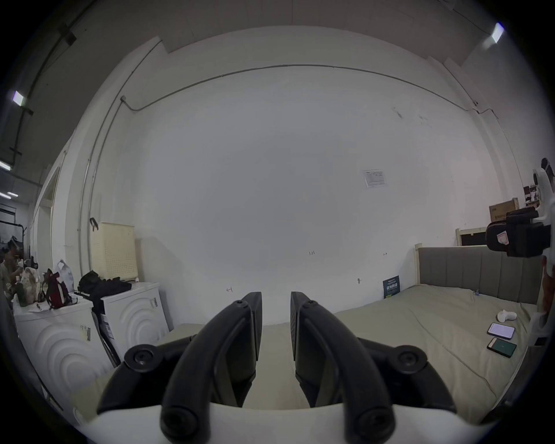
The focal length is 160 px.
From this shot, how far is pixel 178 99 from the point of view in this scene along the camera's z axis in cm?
143.1

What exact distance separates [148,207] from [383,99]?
2.872 m

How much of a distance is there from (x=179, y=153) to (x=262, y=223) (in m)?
1.062

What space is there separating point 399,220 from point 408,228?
127 millimetres

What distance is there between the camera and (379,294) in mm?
1083

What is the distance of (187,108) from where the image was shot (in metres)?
1.388

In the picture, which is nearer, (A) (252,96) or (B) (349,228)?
(B) (349,228)

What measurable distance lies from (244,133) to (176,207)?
2.886 ft

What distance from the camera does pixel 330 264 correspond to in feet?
3.723

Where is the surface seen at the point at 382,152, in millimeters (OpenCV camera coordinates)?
(991, -662, 1256)

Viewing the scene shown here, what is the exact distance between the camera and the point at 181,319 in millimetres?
1093

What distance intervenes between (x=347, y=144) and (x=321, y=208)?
2.187 feet

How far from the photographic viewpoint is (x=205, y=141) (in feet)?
4.281

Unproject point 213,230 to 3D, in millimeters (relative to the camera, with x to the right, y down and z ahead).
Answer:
(-493, 61, 1192)

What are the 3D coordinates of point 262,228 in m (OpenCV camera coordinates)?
(-0.110, 0.041, 1.183)

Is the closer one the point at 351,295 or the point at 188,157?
the point at 351,295

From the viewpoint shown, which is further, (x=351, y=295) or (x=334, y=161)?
(x=334, y=161)

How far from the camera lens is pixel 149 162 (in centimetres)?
130.7

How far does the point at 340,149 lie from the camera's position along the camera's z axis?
1.263 metres

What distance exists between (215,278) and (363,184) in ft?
4.565

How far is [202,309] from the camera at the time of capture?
1.107m
